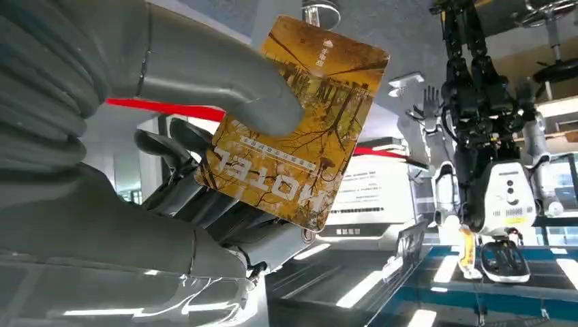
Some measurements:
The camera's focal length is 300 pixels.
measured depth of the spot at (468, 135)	1.7 meters
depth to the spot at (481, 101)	1.7 meters
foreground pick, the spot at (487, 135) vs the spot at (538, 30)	the spot at (487, 135)
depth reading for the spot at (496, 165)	1.6 meters
